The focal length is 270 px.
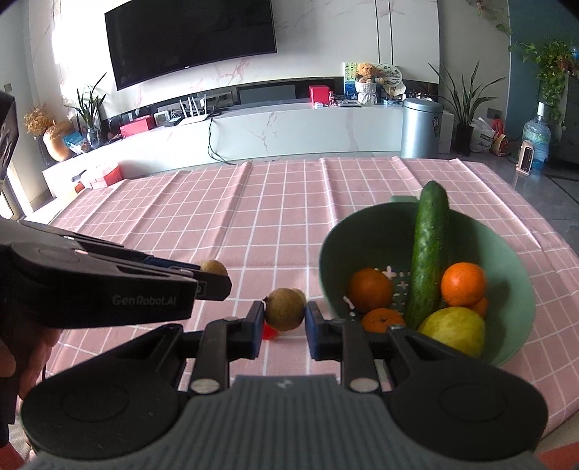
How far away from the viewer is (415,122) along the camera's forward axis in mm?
1314

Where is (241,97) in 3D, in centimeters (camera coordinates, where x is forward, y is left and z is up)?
(171.1, 30.8, 103.5)

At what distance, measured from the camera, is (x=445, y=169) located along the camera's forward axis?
0.51m

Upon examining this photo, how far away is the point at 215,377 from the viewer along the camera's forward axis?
60 mm

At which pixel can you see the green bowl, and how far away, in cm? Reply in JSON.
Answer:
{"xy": [514, 268], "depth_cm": 18.3}

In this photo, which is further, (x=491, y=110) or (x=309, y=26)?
(x=491, y=110)

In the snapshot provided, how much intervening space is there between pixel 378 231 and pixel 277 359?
163 mm

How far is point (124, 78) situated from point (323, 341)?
84.80 inches

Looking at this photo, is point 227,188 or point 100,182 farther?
point 100,182

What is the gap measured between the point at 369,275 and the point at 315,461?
8.80 inches

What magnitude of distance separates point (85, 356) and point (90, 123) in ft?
7.07

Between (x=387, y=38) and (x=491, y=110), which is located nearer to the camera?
(x=387, y=38)

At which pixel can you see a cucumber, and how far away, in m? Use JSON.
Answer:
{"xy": [429, 250], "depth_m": 0.221}

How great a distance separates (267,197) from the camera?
18.05 inches

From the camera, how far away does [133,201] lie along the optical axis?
0.52 m

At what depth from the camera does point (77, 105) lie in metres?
1.49

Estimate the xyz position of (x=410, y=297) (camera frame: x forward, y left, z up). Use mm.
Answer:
(225, -114, -49)

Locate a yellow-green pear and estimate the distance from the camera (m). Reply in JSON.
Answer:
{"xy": [454, 327], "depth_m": 0.163}

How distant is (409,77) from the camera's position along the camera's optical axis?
152.0 centimetres

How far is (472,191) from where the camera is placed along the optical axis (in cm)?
42.9
